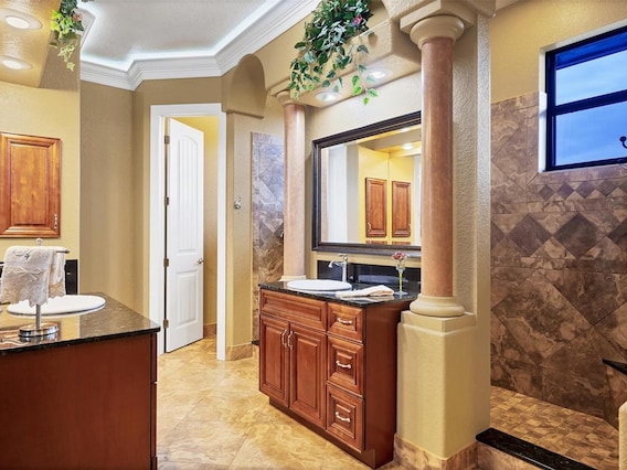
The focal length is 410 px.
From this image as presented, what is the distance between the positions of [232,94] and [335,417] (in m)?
2.98

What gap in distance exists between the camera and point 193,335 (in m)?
4.61

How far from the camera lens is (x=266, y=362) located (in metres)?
2.91

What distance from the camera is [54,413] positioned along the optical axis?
1.55m

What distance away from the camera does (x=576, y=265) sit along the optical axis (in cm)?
272

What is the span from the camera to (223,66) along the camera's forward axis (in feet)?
13.0

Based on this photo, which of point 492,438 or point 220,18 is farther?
point 220,18

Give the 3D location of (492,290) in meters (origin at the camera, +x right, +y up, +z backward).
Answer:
(1.40, -0.44, -3.17)

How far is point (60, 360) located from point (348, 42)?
7.47ft

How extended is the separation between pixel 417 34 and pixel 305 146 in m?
1.49

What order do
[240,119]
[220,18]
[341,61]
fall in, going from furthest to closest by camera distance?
[240,119]
[220,18]
[341,61]

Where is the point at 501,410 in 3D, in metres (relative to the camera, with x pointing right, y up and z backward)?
(1.25, -1.17, -2.70)

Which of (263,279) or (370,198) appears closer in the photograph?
(370,198)

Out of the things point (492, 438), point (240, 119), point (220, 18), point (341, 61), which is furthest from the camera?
point (240, 119)

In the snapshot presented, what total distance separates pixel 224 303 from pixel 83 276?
56.7 inches

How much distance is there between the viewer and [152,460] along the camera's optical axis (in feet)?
5.76

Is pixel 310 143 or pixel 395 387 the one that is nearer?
pixel 395 387

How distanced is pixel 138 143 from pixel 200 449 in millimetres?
3142

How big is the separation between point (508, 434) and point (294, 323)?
1.38m

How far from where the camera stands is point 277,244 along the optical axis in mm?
4189

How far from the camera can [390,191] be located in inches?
110

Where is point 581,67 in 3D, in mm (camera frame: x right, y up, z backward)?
(1877, 1172, -2835)

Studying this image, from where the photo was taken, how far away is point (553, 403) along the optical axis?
281 cm
